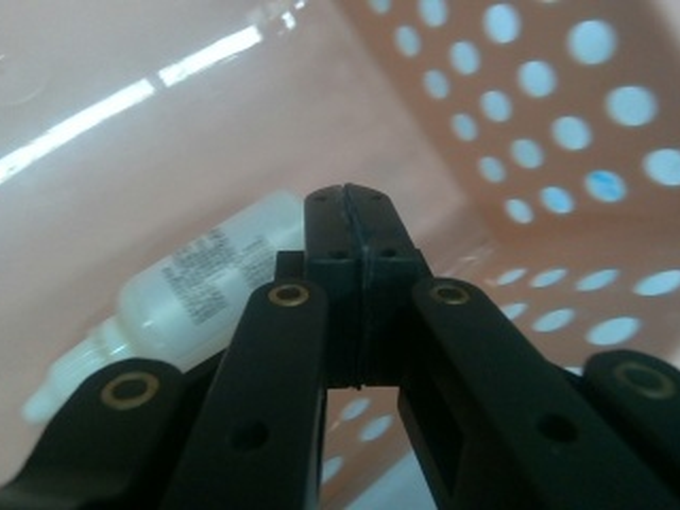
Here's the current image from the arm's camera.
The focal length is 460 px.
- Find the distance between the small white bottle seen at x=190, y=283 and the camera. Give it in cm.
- Maybe 10.9 cm.
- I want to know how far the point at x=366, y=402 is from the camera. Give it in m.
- It's roughly 0.117 m from the lens.
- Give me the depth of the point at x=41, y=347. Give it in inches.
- 4.9 in, roughly.
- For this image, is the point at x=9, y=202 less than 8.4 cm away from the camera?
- nope
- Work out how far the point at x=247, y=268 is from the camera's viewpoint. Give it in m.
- Estimated at 0.111 m.
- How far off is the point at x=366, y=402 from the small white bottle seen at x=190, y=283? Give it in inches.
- Estimated: 2.1 in.
